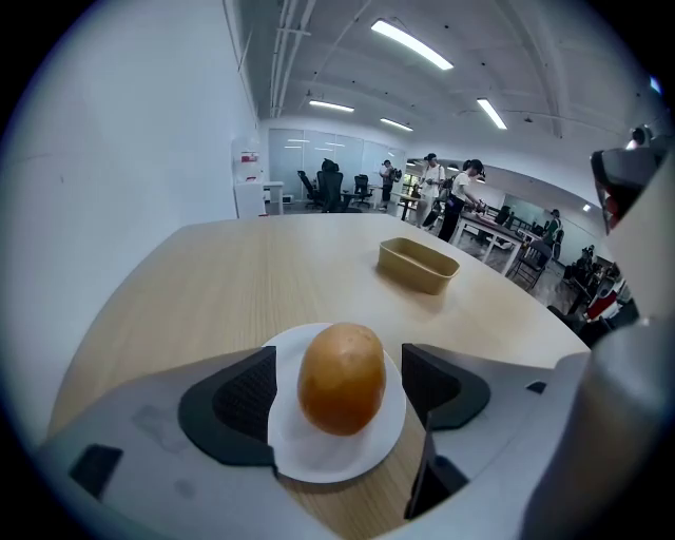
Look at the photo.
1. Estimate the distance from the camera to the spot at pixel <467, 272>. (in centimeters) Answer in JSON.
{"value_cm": 36}
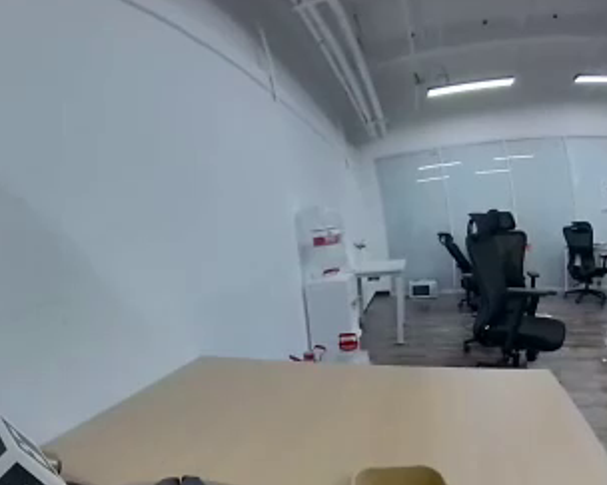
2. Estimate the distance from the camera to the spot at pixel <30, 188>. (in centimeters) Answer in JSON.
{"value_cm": 49}
